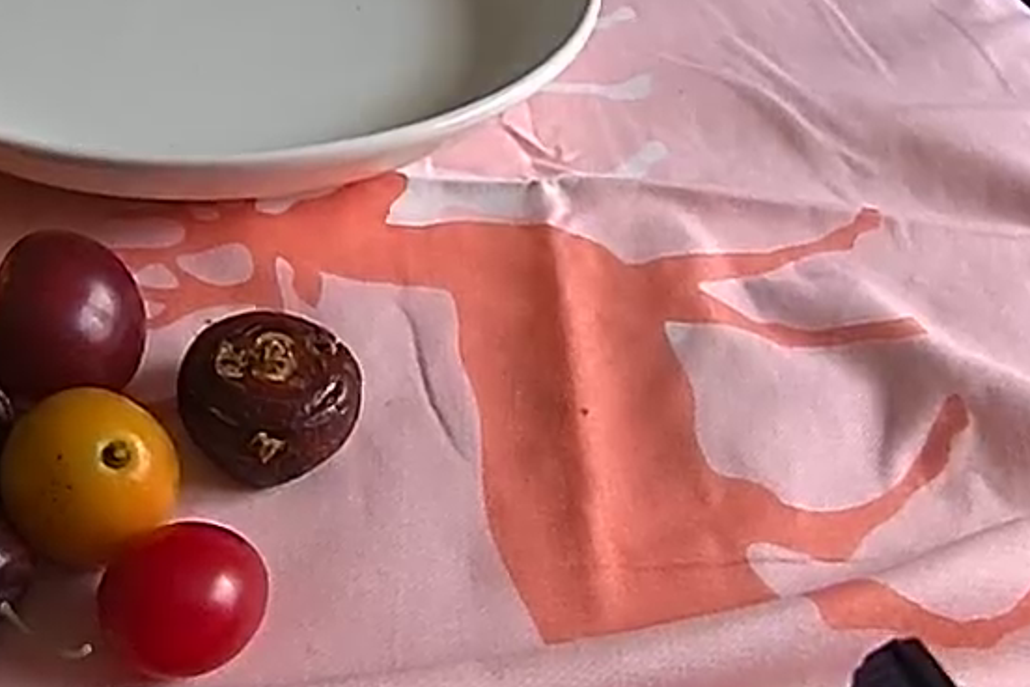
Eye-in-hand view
Give me the direct distance from the dark wrinkled fruit at (271, 385) to the small red tomato at (187, 588). 56 mm
Teleop here, how wide is the small red tomato at (187, 588) so I can set the jaws? 31 mm
Ignore everything else; how wide is the dark wrinkled fruit at (271, 385)? 39 mm
